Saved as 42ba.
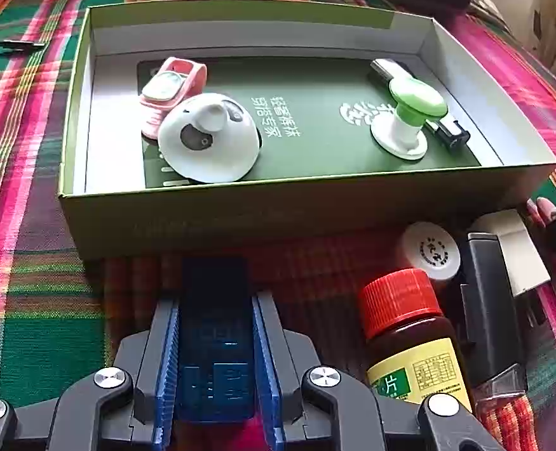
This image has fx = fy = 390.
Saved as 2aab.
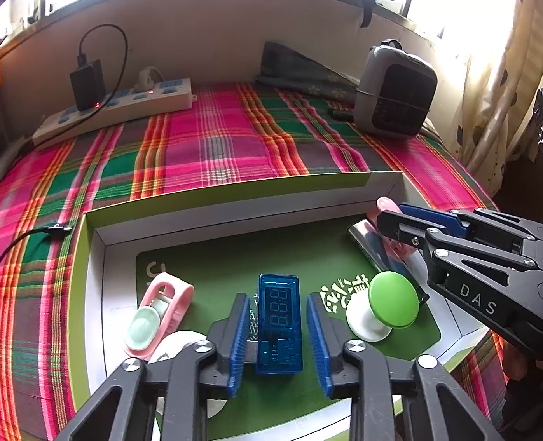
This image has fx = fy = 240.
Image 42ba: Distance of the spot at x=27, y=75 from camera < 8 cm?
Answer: No
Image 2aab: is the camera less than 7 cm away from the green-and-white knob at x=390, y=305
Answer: No
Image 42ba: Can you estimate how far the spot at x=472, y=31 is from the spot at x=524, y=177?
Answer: Estimated: 31.2 cm.
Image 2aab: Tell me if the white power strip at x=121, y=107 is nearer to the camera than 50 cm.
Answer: Yes
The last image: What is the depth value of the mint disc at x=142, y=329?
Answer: The mint disc at x=142, y=329 sits about 9.0 cm away.
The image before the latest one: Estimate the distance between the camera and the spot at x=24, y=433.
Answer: Somewhere near 5.6 cm.
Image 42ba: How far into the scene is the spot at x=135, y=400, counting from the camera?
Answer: It's about 7.1 cm away.
